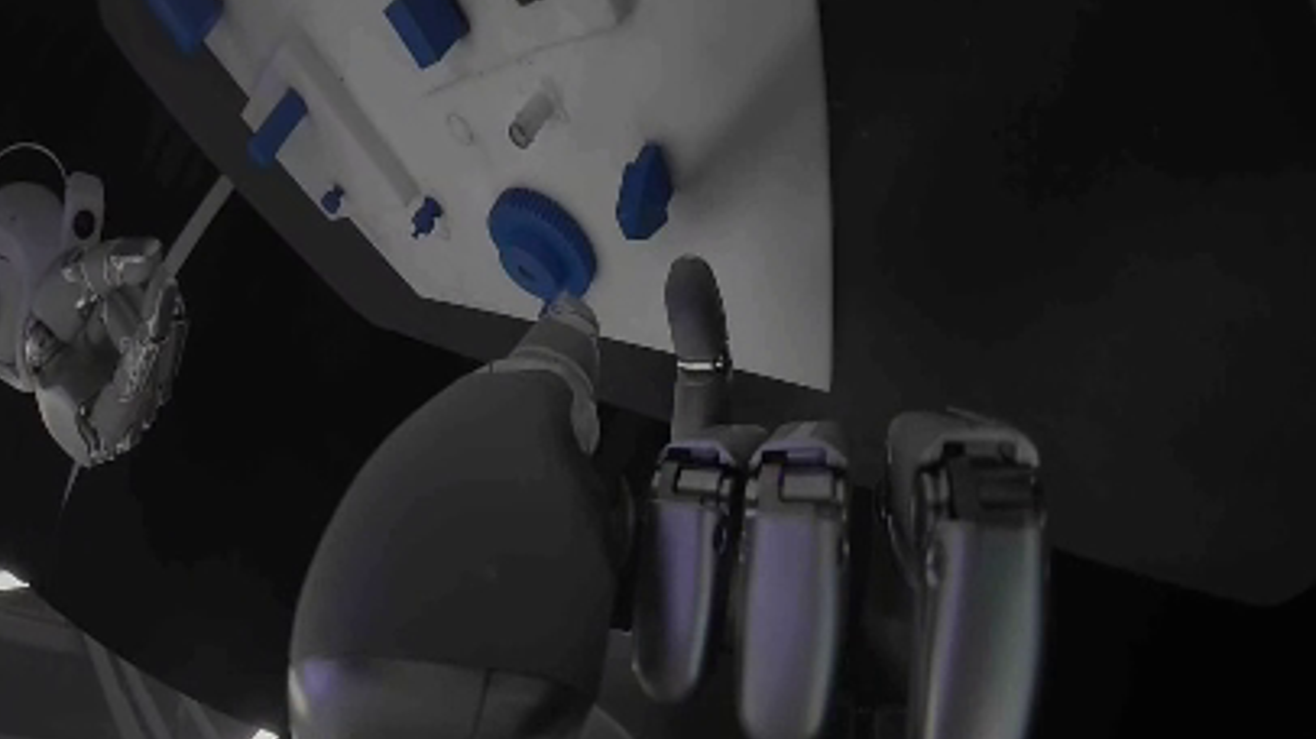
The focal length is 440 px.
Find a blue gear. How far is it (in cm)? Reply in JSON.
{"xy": [542, 251], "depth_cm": 21.0}
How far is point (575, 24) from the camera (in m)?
0.11
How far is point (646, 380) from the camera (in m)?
0.32
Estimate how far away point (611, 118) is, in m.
0.15
